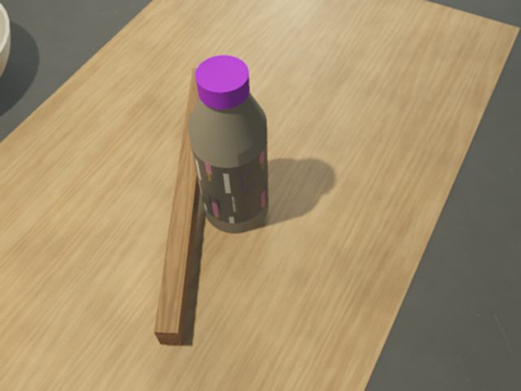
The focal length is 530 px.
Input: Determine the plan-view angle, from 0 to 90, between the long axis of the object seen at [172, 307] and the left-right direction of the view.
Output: 88 deg
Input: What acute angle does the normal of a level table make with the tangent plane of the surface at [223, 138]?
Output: 24 deg
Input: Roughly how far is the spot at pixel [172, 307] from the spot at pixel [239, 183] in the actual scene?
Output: 8.9 cm
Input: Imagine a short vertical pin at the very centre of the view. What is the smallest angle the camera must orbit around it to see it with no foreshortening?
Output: 55 deg
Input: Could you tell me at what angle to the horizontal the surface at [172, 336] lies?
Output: 89 deg
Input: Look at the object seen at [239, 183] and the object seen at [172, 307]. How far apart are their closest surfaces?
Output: 0.4 cm
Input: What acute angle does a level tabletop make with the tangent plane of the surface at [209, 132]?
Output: 66 deg
